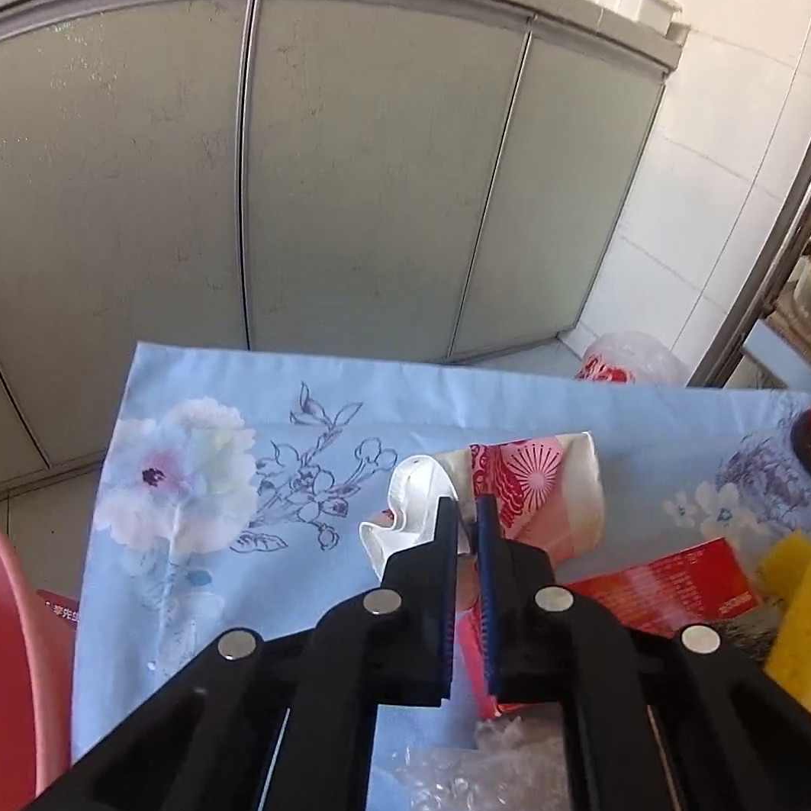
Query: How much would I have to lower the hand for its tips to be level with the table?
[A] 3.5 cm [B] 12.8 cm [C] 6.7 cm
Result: C
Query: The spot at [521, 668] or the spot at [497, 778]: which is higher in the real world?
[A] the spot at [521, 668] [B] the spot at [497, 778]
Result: A
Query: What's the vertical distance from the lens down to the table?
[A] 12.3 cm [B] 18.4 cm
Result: B
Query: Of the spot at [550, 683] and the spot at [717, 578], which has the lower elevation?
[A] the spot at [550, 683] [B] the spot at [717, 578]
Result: B
